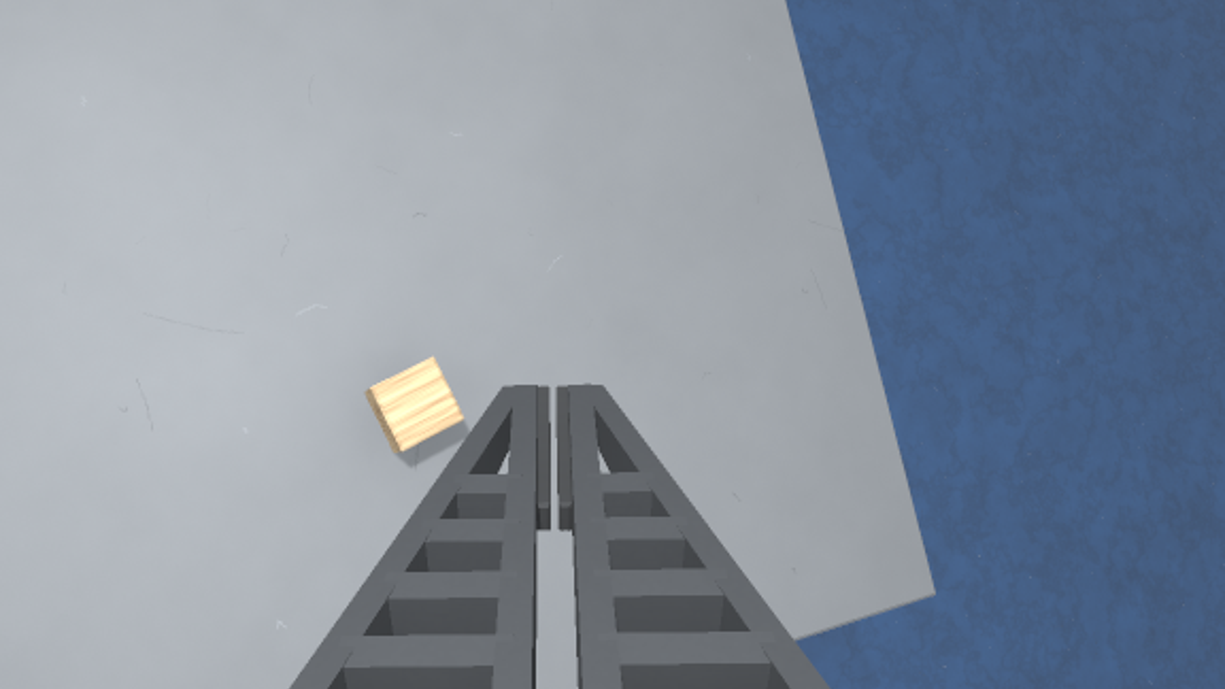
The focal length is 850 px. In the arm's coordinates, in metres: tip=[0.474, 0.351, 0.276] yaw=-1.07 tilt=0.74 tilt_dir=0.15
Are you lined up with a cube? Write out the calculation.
Cube: pixel (413, 405)
Going straight down, the gripper lands at: (358, 443)
Error right in the picture ≈ 0.020 m
Error up in the picture ≈ 0.015 m
Picture right, in the arm's axes = (cos(yaw), sin(yaw)) = (cos(-1.07), sin(-1.07)) = (0.480, -0.877)
Picture up, in the arm's axes = (-sin(yaw), cos(yaw)) = (0.877, 0.480)
Move = error right × picture right + error up × picture up = 0.020 × (0.480, -0.877) + 0.015 × (0.877, 0.480) = (0.023, -0.010) m
Goal = tip + move = (0.474, 0.351) + (0.023, -0.010) = (0.497, 0.341) m
Distance to move = √(0.023² + (-0.010)²) = 0.025 m
Lined up (within 0.02 m)? 0.025 ≥ 0.02, so no
